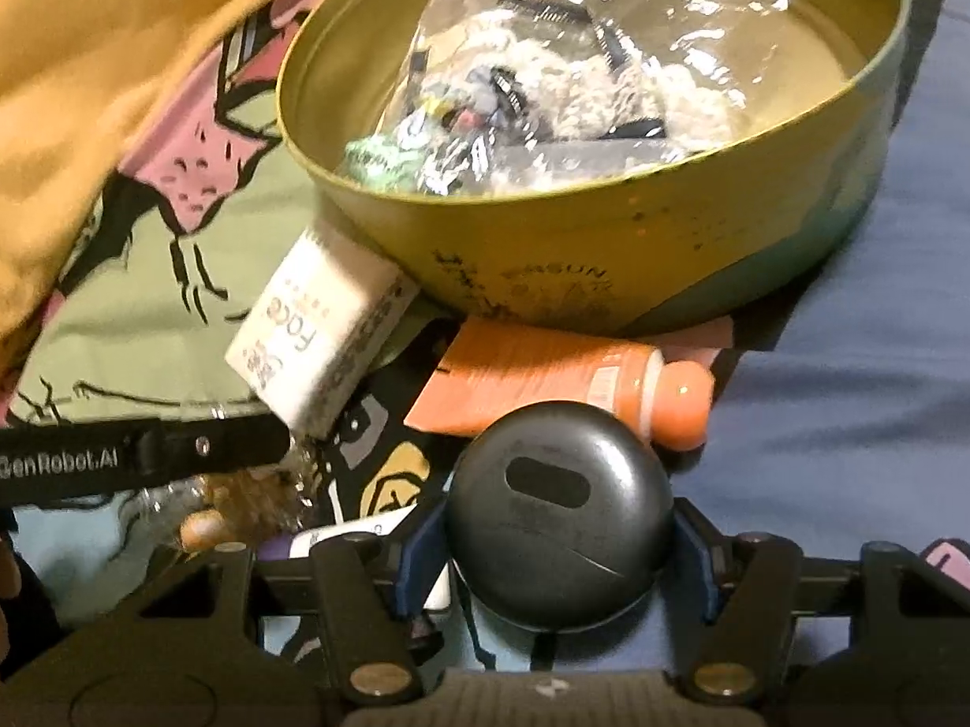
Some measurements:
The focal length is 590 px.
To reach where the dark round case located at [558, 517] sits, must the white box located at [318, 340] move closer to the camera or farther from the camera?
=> closer
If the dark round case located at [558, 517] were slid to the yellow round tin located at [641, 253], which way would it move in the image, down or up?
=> up
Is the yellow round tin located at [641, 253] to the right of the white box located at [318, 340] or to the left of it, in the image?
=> right
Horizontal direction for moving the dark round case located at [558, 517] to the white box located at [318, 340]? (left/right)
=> left
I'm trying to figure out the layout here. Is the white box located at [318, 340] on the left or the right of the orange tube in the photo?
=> left
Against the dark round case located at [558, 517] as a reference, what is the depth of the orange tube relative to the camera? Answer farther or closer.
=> farther
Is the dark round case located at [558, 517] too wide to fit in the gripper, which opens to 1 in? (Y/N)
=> Y
